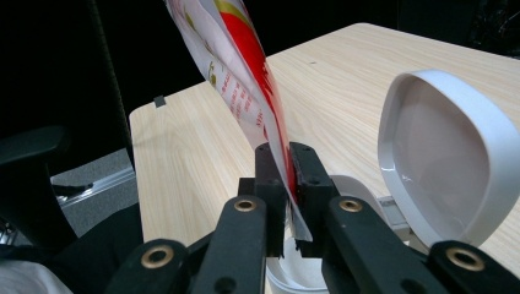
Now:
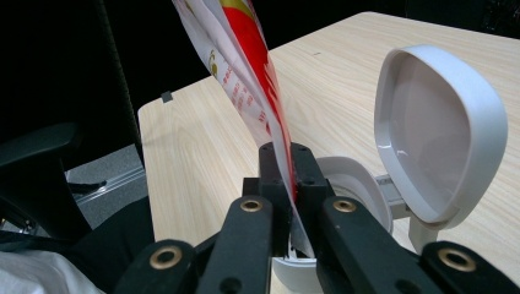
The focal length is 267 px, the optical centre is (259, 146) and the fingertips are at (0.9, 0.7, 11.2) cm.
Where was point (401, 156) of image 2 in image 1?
[405, 177]
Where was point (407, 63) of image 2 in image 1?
[415, 86]
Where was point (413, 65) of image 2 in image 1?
[421, 88]
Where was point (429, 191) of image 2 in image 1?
[435, 216]
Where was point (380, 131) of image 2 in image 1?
[384, 151]
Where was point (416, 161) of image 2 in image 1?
[420, 183]
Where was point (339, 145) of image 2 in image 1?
[335, 157]
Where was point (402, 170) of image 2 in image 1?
[406, 192]
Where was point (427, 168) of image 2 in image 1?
[431, 191]
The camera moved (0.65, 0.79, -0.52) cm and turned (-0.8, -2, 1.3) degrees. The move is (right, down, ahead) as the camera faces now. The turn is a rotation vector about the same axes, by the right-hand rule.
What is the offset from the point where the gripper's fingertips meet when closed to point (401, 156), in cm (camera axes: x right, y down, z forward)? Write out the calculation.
Same point in image 1: (405, 177)
Lens distortion: small
With the camera's turn undone = (405, 177) rotated by (0.8, 2, -1.3) degrees = (418, 170)
Parallax in x = 418 − 401 = 17 px
Pixels from centre = 418 − 259 = 159 px
Depth = (focal length × move right − pixels from centre × move ahead) ÷ parallax = (267 × 0.65 − 159 × (-0.52)) ÷ 17 = (173.55 − (-82.68)) ÷ 17 = 256.23 ÷ 17 = 15.1 cm
Right of the camera = (x − centre x) × depth ÷ focal length = (401 − 259) × 15.1 ÷ 267 = 8.0 cm
Down from the camera = (y − centre y) × depth ÷ focal length = (156 − 146) × 15.1 ÷ 267 = 0.6 cm
Offset = (right, down, depth) − fingertips = (8.0, 0.6, 15.1) − (0.9, 0.7, 11.2) = (7.1, -0.1, 3.9) cm
Between the fingers? no
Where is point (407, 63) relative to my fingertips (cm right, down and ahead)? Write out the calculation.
Same point in image 1: (415, 86)
Lens distortion: small
With the camera's turn undone = (415, 86) rotated by (0.8, 2, -1.3) degrees = (427, 77)
Parallax in x = 427 − 407 = 20 px
Pixels from centre = 427 − 259 = 168 px
Depth = (focal length × move right − pixels from centre × move ahead) ÷ parallax = (267 × 0.65 − 168 × (-0.52)) ÷ 20 = (173.55 − (-87.36)) ÷ 20 = 260.91 ÷ 20 = 13.0 cm
Right of the camera = (x − centre x) × depth ÷ focal length = (407 − 259) × 13.0 ÷ 267 = 7.2 cm
Down from the camera = (y − centre y) × depth ÷ focal length = (63 − 146) × 13.0 ÷ 267 = -4.0 cm
Offset = (right, down, depth) − fingertips = (7.2, -4.0, 13.0) − (0.9, 0.7, 11.2) = (6.3, -4.7, 1.8) cm
Between the fingers? no
